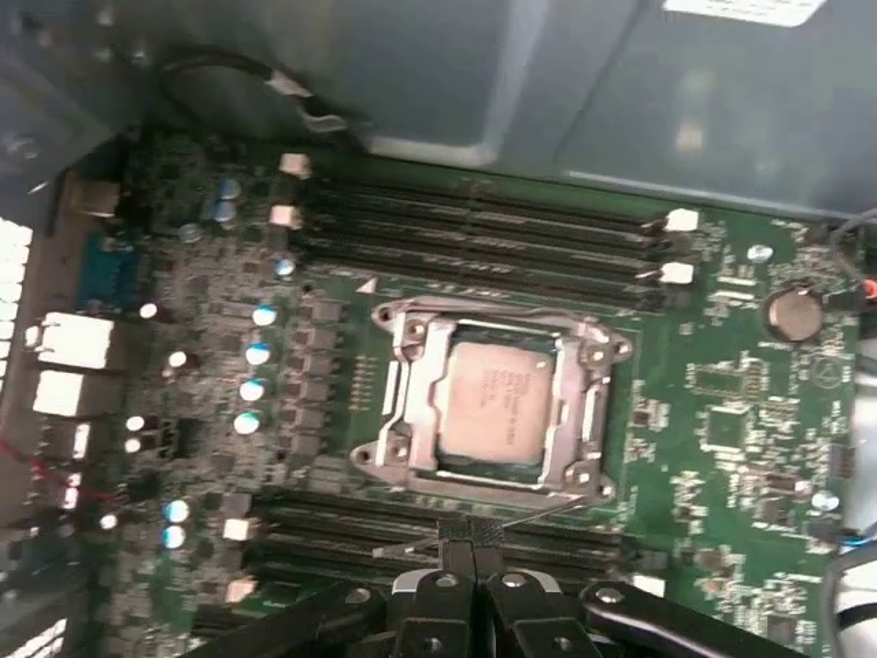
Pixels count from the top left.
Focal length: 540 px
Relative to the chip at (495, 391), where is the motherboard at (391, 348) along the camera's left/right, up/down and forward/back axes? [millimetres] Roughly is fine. 41mm left, then 16mm up, then 8mm forward
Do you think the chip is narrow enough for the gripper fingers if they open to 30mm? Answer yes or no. No
